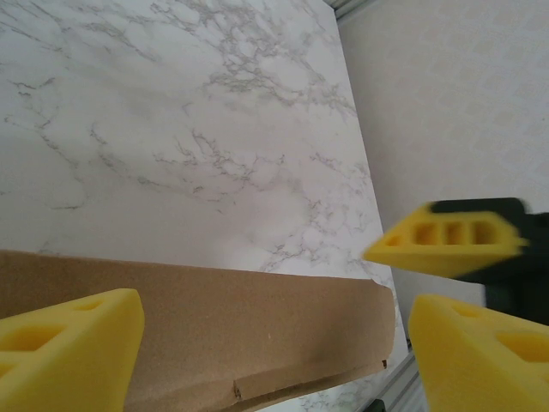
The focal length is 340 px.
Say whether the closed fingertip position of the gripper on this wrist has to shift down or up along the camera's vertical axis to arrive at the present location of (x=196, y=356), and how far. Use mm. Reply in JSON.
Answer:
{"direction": "down", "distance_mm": 23}

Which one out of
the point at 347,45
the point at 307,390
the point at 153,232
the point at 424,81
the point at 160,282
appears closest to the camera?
the point at 160,282

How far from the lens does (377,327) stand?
0.688 ft

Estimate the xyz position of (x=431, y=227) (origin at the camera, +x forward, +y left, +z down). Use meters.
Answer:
(0.154, -0.073, 0.010)

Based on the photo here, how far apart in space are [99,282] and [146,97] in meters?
0.256

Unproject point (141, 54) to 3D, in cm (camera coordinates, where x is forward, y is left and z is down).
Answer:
(32.0, 12.7, -14.4)

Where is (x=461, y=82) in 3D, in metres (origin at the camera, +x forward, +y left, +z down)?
(0.606, -0.342, -0.222)

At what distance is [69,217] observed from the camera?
0.244m

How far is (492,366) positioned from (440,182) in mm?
640

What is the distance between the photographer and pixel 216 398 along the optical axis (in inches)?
4.66

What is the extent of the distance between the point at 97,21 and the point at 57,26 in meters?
0.037

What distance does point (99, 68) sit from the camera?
0.937ft

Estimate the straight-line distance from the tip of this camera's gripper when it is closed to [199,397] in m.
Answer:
0.049

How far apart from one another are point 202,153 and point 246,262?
0.125m

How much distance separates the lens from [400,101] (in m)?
0.678

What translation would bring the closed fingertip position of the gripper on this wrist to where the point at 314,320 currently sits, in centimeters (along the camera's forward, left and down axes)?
(7.2, -2.0, 2.8)

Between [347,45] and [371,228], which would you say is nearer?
[371,228]

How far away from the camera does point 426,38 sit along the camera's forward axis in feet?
2.112

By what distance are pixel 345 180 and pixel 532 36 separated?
0.376 metres

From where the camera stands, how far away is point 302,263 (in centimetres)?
43.7

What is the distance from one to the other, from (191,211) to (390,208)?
47.8 cm

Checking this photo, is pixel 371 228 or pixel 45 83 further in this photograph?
pixel 371 228

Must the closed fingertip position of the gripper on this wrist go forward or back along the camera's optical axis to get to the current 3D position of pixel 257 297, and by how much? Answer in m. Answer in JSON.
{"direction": "forward", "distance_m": 0.049}

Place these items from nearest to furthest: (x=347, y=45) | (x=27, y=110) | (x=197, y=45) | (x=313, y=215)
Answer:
1. (x=27, y=110)
2. (x=197, y=45)
3. (x=313, y=215)
4. (x=347, y=45)

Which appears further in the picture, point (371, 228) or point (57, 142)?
point (371, 228)

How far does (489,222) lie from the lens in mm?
148

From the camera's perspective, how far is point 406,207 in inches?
26.62
